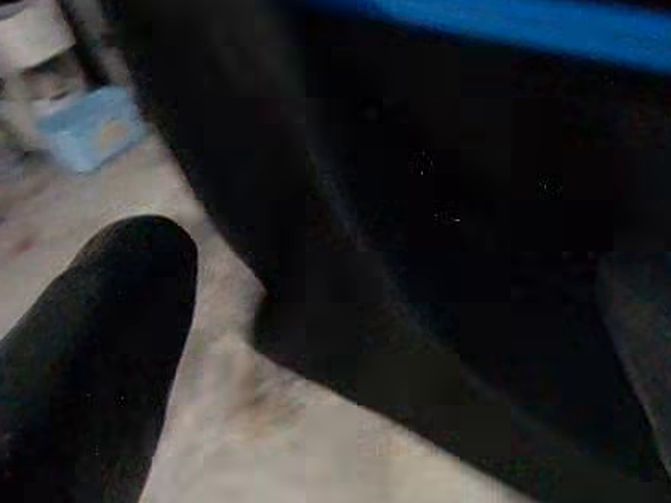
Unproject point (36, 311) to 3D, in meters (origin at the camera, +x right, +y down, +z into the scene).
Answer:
(-0.033, 0.007, 0.074)

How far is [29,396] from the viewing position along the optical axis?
0.06 metres

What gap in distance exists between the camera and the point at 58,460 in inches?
2.48

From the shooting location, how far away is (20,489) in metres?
0.06

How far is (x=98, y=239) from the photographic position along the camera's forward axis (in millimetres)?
90

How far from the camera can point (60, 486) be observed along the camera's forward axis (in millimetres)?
63

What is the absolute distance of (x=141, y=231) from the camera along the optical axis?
3.60 inches

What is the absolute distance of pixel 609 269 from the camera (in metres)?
0.09

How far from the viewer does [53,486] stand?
0.204ft

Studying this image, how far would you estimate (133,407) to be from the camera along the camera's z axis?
0.08m
